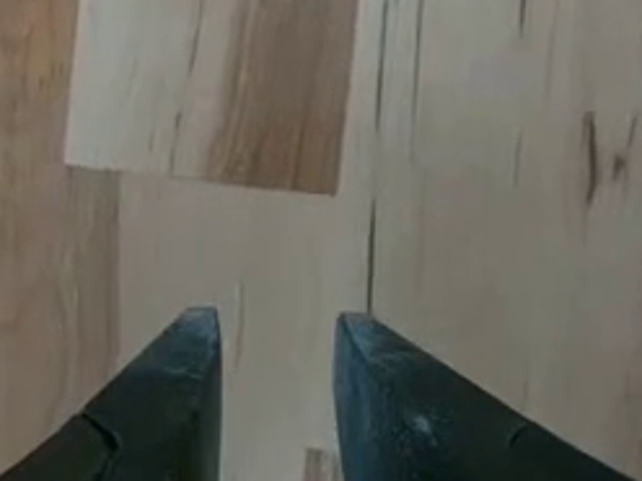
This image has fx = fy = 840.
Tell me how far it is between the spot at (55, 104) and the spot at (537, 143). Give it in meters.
Roughly 0.074 meters.
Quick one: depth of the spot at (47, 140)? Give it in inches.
Roughly 5.1 inches.
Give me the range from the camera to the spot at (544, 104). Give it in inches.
Roughly 5.1 inches.
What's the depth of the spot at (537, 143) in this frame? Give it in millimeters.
Roughly 129 millimeters.
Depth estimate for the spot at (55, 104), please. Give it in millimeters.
Roughly 129 millimeters.
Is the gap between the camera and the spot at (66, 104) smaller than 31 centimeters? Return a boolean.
True
